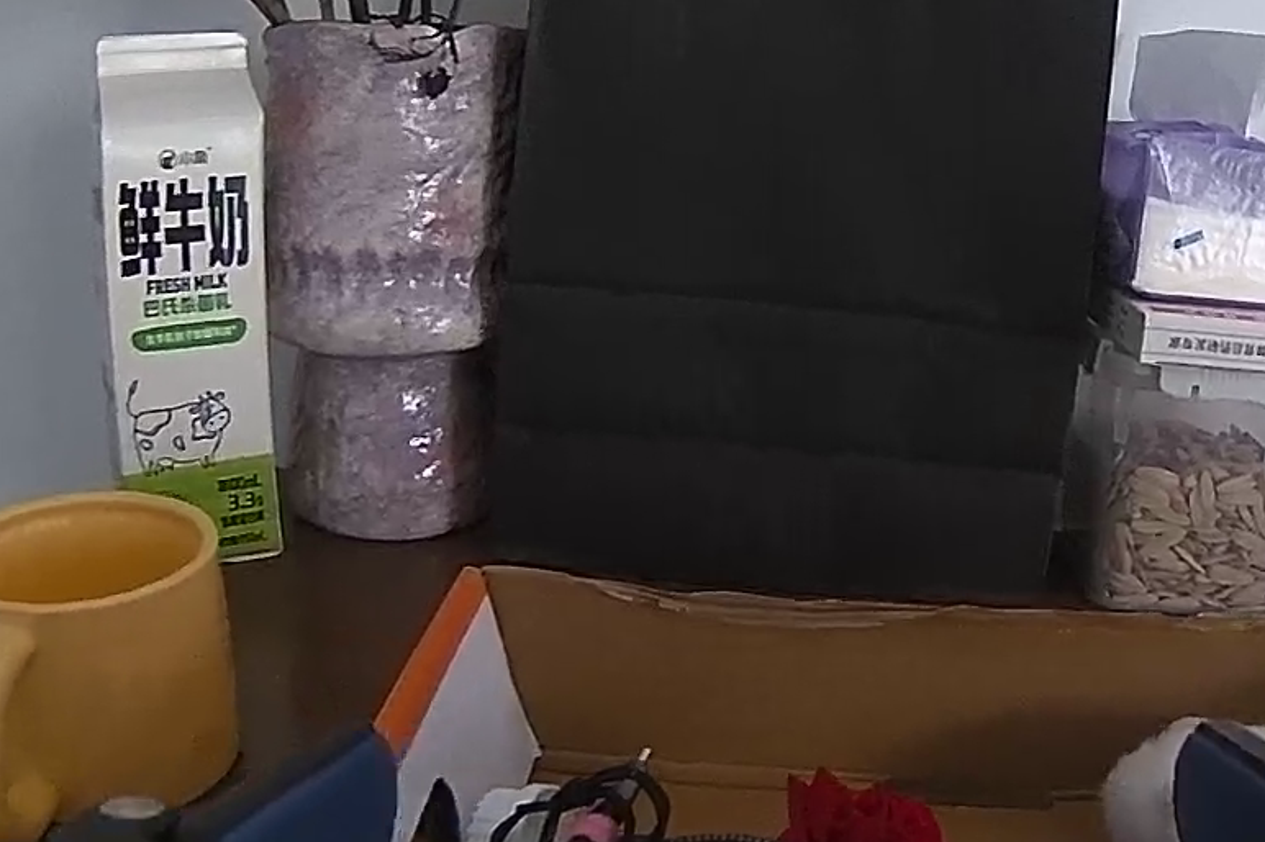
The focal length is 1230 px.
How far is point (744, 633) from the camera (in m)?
0.37
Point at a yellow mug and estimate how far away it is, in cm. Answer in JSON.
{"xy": [82, 659], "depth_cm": 29.9}
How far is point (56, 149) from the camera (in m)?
0.61
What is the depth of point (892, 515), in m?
0.54
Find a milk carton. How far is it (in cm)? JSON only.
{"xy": [189, 298], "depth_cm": 46.8}
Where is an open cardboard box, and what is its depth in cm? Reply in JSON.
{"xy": [959, 667], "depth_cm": 37.5}
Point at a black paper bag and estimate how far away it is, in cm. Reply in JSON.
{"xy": [811, 225], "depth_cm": 51.4}
